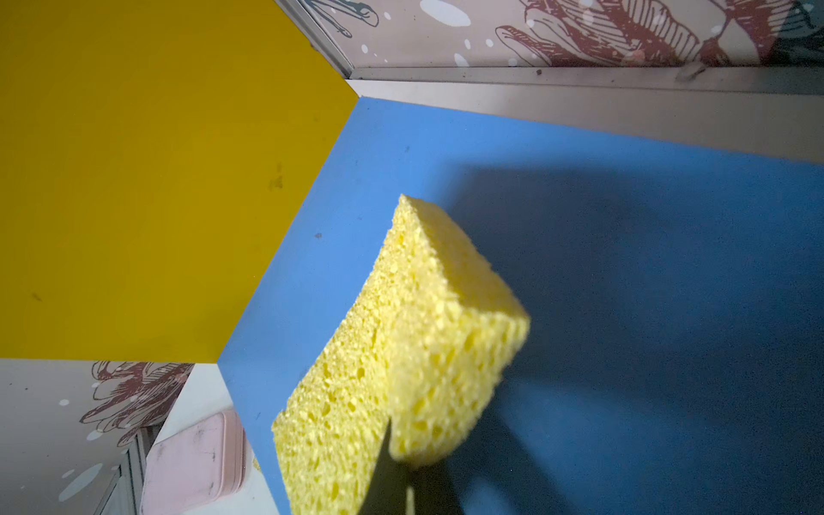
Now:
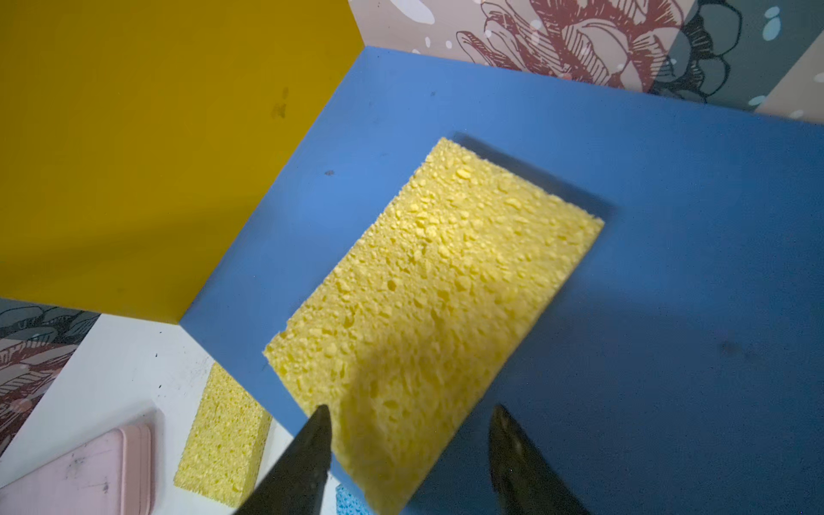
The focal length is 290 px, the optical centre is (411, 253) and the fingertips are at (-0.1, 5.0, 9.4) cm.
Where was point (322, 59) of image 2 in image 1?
[313, 125]
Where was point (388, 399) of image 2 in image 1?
[341, 505]
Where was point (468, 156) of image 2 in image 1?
[414, 226]
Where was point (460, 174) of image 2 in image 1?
[407, 247]
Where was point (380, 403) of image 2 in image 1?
[335, 508]
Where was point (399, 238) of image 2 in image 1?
[366, 320]
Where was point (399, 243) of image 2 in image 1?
[366, 325]
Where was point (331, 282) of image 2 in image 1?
[319, 363]
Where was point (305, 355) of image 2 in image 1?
[294, 438]
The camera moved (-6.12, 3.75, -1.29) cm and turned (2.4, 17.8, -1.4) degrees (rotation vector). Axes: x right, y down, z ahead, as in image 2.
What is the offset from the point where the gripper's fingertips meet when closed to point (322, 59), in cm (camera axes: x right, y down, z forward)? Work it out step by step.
Match in image 1: (313, 125)
Lens distortion: small
Corrected for the turn = (313, 125) rotated by (-2.4, -17.8, 1.4) degrees = (204, 115)
Parallax in x = 204 − 322 = -118 px
Pixels from centre = 204 − 411 = -207 px
Depth = (focal length × move right − pixels from centre × move ahead) ÷ parallax = (290 × (-6.12) − (-207) × (-1.29)) ÷ (-118) = (-1774.8 − 267.03) ÷ (-118) = -2041.83 ÷ (-118) = 17.3 cm
Right of the camera ≈ -5.3 cm
Down from the camera ≈ -10.9 cm
Offset = (right, down, depth) − fingertips = (-5.3, -10.9, 17.3) − (-0.1, 5.0, 9.4) = (-5.2, -15.9, 7.9) cm
Between the fingers? no
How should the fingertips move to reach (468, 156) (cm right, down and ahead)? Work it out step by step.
Match in image 1: (414, 226)
Lens distortion: small
Corrected for the turn = (414, 226) rotated by (-2.4, -17.8, 1.4) degrees = (322, 236)
Parallax in x = 322 − 468 = -146 px
Pixels from centre = 322 − 411 = -89 px
Depth = (focal length × move right − pixels from centre × move ahead) ÷ parallax = (290 × (-6.12) − (-89) × (-1.29)) ÷ (-146) = (-1774.8 − 114.81) ÷ (-146) = -1889.61 ÷ (-146) = 12.9 cm
Right of the camera ≈ 2.5 cm
Down from the camera ≈ -4.0 cm
Offset = (right, down, depth) − fingertips = (2.5, -4.0, 12.9) − (-0.1, 5.0, 9.4) = (2.6, -9.0, 3.5) cm
Between the fingers? no
